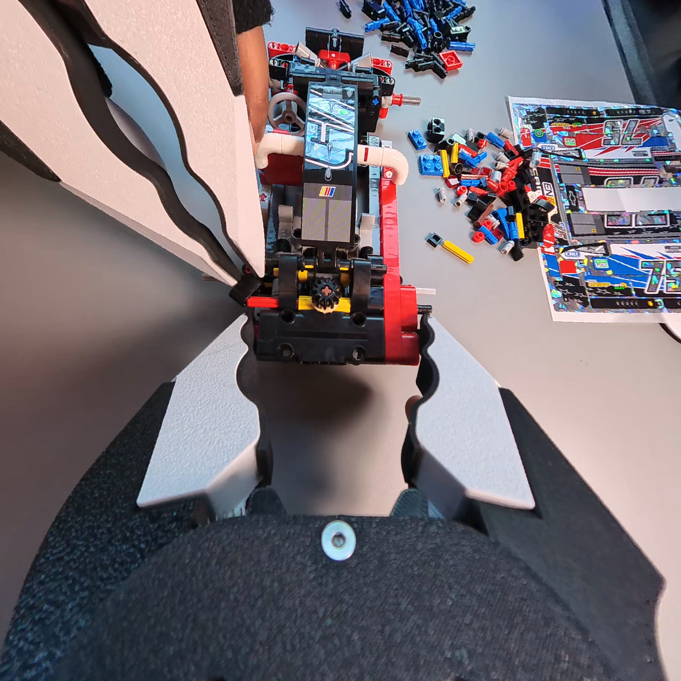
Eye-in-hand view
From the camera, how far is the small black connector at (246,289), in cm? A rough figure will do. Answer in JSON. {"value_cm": 13}
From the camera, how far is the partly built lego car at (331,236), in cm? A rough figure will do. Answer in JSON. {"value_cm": 13}
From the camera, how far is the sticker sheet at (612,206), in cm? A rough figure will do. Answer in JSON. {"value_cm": 23}
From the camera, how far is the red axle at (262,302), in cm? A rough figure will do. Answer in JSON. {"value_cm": 13}
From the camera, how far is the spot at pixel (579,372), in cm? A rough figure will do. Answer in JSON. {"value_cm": 19}
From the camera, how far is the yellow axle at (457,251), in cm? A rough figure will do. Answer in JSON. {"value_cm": 20}
